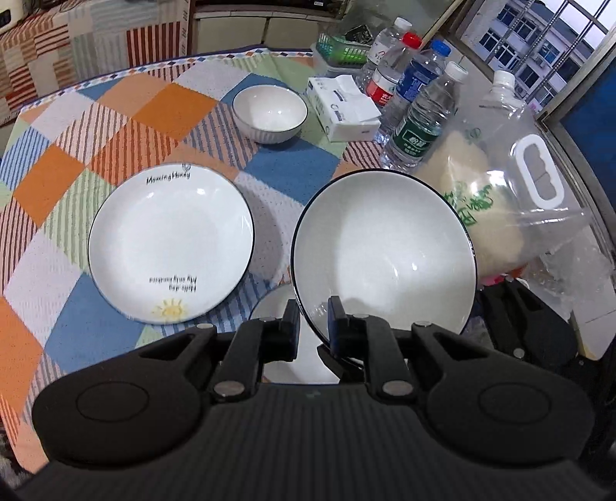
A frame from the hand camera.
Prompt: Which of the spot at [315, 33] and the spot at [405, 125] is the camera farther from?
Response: spot at [315, 33]

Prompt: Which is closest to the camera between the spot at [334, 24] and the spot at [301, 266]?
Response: spot at [301, 266]

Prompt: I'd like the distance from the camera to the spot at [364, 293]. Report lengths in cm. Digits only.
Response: 19.1

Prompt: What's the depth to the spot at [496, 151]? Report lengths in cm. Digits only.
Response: 30.0

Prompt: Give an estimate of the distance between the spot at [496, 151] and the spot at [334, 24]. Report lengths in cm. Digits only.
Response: 45.0

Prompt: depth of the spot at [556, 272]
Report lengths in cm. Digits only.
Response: 54.3

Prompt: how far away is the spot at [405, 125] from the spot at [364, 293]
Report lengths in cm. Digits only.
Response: 31.3

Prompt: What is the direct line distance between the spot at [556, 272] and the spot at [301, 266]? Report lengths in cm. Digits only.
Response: 75.2

